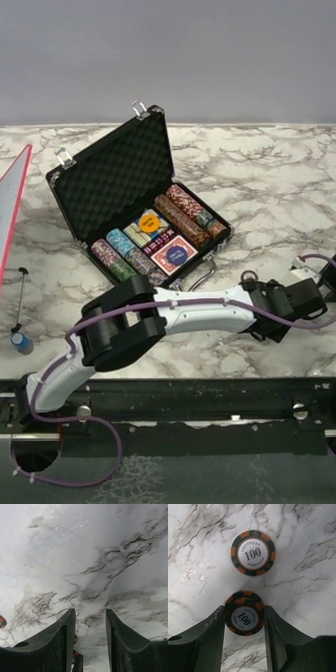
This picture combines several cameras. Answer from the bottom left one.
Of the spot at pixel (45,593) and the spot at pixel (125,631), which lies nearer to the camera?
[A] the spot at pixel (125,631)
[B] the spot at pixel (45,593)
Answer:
[A]
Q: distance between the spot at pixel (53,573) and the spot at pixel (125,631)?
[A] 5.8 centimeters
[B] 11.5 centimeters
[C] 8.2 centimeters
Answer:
[C]
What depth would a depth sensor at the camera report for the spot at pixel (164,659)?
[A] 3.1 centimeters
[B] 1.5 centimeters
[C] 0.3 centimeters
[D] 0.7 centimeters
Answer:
[A]
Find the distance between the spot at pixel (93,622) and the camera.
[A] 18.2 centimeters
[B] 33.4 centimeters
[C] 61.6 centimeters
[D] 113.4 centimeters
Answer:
[A]
